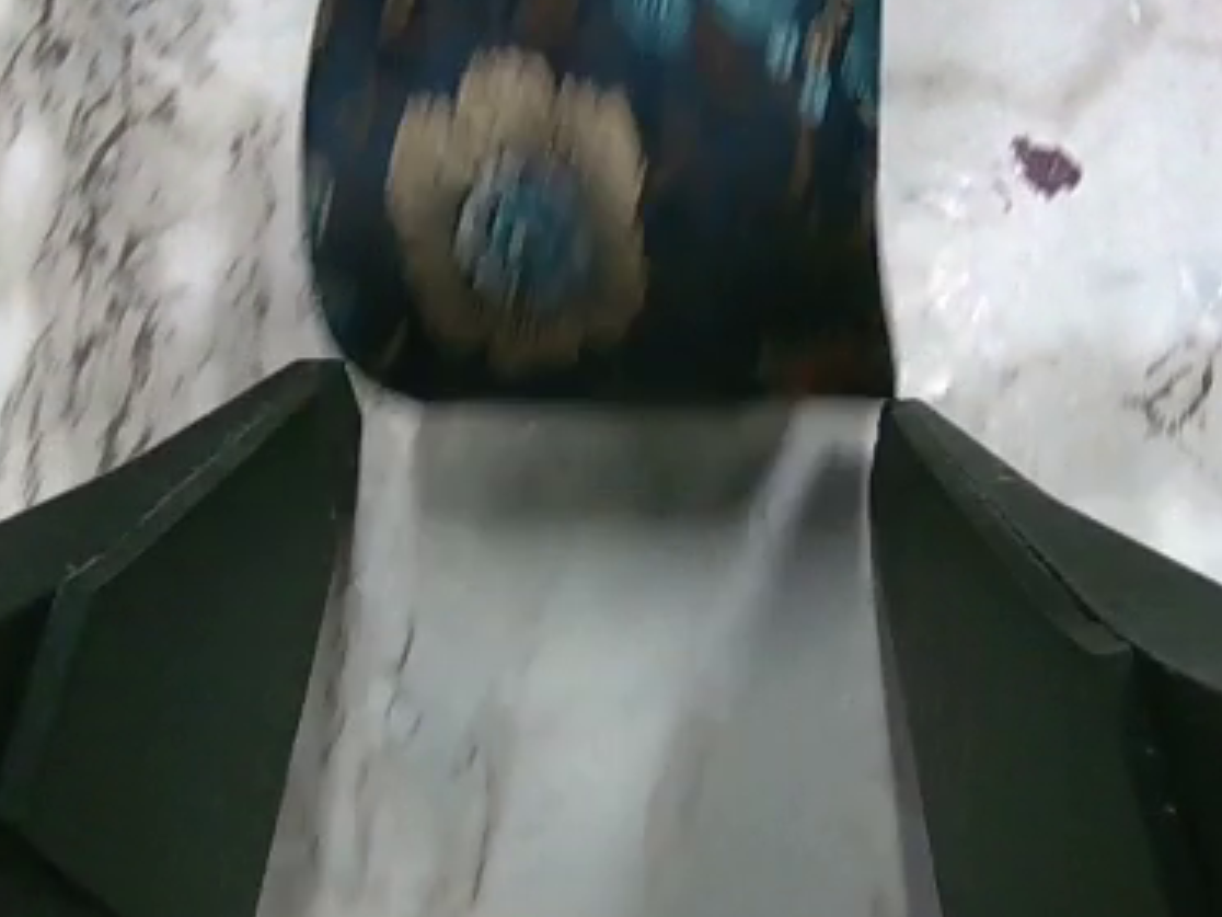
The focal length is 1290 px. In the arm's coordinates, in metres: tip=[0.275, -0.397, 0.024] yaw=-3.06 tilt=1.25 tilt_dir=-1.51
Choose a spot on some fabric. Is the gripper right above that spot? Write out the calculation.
Fabric: at (596, 73)
Where the gripper would land: (597, 434)
Offset right in the image ≈ -0.001 m
Offset up in the image ≈ 0.025 m
Image right, in the arm's axes = (cos(yaw), sin(yaw)) = (cos(-3.06), sin(-3.06)) = (-0.997, -0.082)
Image up, in the arm's axes = (-sin(yaw), cos(yaw)) = (0.082, -0.997)
Move = offset right * image right + offset up * image up = -0.001 * (-0.997, -0.082) + 0.025 * (0.082, -0.997) = (0.003, -0.025) m
New position = tip + move = (0.275, -0.397) + (0.003, -0.025) = (0.278, -0.422) m
Distance to move = sqrt(0.003^2 + (-0.025)^2) = 0.025 m
Lined up (within 0.02 m)? 0.025 >= 0.02, so no
